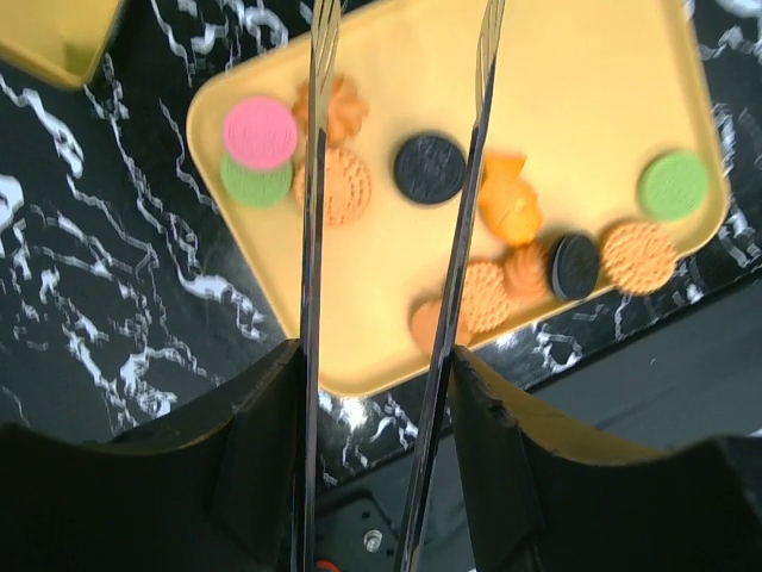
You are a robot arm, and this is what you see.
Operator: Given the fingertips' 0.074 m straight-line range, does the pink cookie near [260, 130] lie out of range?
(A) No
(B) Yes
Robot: (B) Yes
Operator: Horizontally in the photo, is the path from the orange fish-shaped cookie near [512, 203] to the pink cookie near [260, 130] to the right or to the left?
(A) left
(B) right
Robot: (A) left
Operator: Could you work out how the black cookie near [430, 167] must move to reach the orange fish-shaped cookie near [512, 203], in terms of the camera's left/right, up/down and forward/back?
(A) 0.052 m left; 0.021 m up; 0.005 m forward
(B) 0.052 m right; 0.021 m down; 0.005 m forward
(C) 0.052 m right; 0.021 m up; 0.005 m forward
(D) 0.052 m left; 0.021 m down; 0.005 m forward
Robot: (B) 0.052 m right; 0.021 m down; 0.005 m forward
